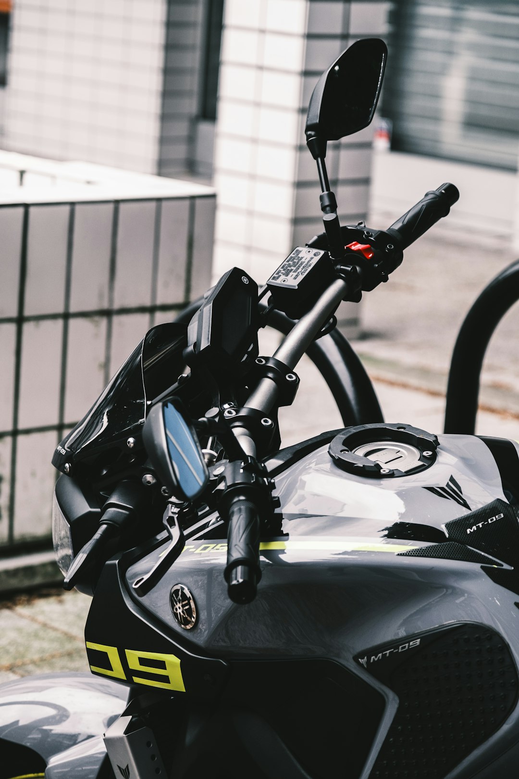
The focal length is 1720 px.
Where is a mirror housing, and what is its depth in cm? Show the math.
Location: (346, 94)
Edges: (312, 155), (379, 38)
Size in the image = √((379 − 312)² + (155 − 38)²) = 135 px
Actual size ≈ 17.3 cm
Distance from the camera = focal length × actual size / size in the image = 1720 × 17.3 / 135 = 220.4 cm
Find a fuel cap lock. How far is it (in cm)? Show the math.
Location: (384, 450)
Edges: (328, 450), (436, 449)
Size in the image = √((436 − 328)² + (450 − 449)²) = 108 px
Actual size ≈ 13.3 cm
Distance from the camera = focal length × actual size / size in the image = 1720 × 13.3 / 108 = 211.8 cm
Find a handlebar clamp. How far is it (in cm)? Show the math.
Location: (277, 377)
Edges: (256, 358), (295, 395)
Size in the image = √((295 − 256)² + (395 − 358)²) = 54 px
Actual size ≈ 6.5 cm
Distance from the camera = focal length × actual size / size in the image = 1720 × 6.5 / 54 = 207.0 cm
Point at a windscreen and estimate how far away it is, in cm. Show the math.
Location: (130, 393)
Edges: (76, 458), (185, 325)
Size in the image = √((185 − 76)² + (458 − 325)²) = 172 px
Actual size ≈ 21.8 cm
Distance from the camera = focal length × actual size / size in the image = 1720 × 21.8 / 172 = 218.0 cm
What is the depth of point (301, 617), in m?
2.027
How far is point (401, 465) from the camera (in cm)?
209.7
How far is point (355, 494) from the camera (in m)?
2.045
